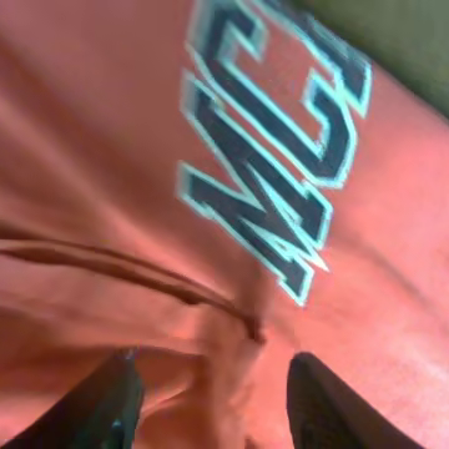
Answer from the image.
The camera sees the T-shirt at x=124, y=173 at a depth of 109 millimetres.
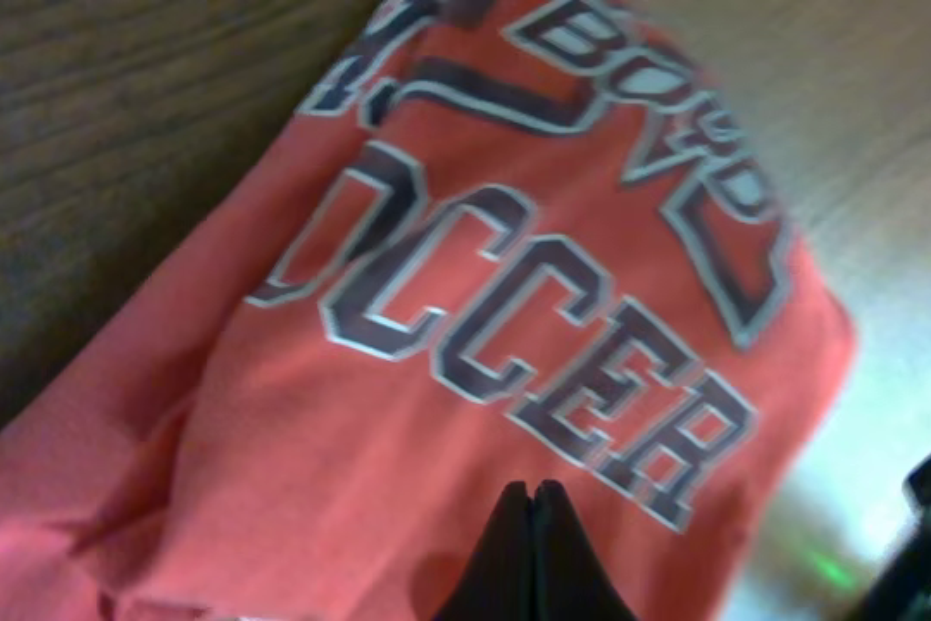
The camera sees the T-shirt at x=493, y=295 at a depth of 150 millimetres.
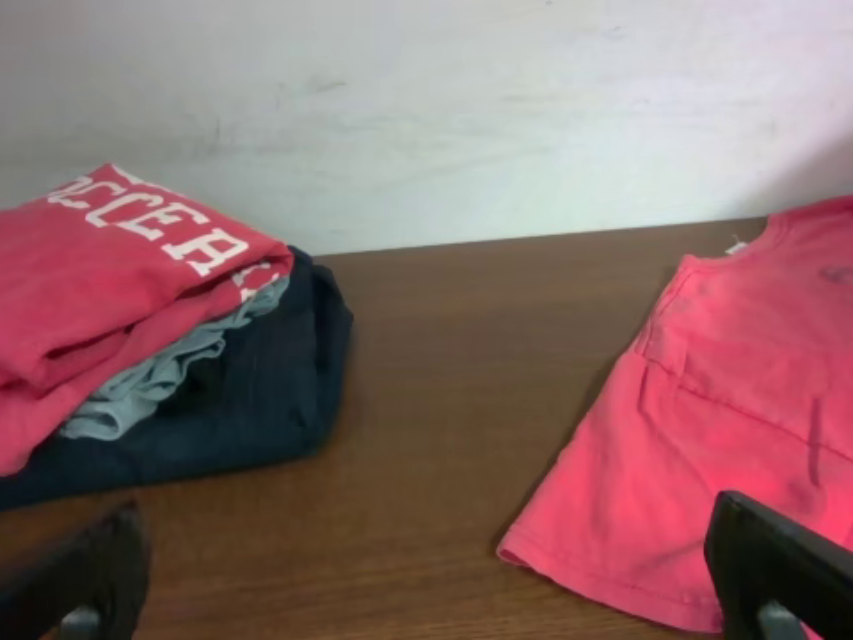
The camera sees the light grey-blue garment at x=123, y=400 at a depth of 317 millimetres.
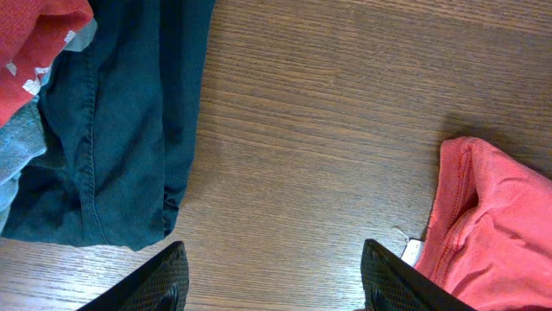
The camera sees the red fabric at x=486, y=259 at a depth of 215 millimetres.
